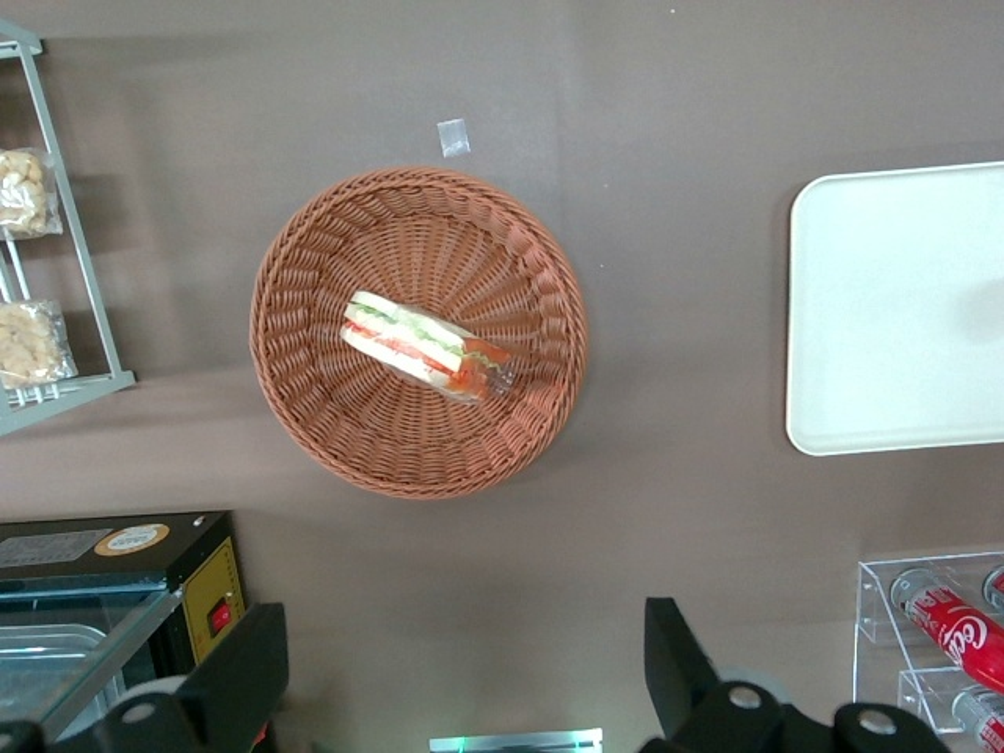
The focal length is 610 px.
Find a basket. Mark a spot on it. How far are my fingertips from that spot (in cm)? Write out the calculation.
Where the fingertips would meet: at (461, 580), depth ~ 16.3 cm
Basket: at (314, 408), depth ~ 57.3 cm
Forward = object depth - fingertip depth = 57.3 - 16.3 = 41.0 cm
Right of the fingertips ~ -16.9 cm
Down from the fingertips ~ -3.1 cm
Straight-line distance = sqrt(forward**2 + right**2 + down**2) = sqrt(41.0**2 + (-16.9)**2 + (-3.1)**2) = 44.5 cm
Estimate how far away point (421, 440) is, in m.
0.596
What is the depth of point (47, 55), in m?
0.537
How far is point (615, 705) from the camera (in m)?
0.675
